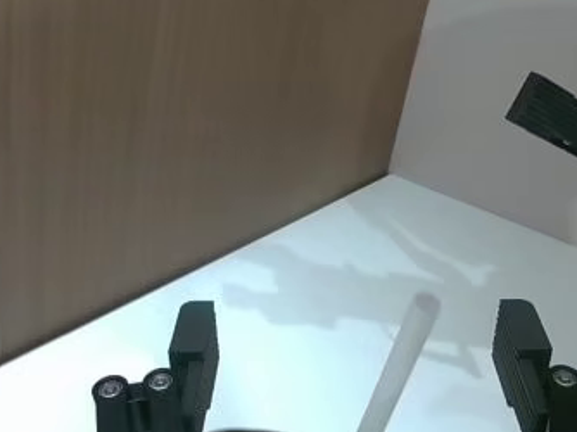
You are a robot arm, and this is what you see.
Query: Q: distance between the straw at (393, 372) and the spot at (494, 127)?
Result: approx 394 mm
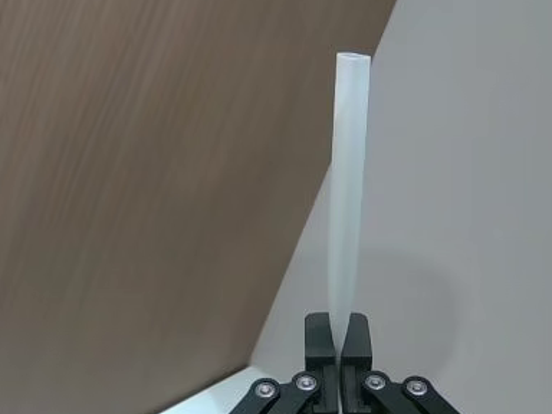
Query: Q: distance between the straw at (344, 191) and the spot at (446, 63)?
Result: approx 653 mm
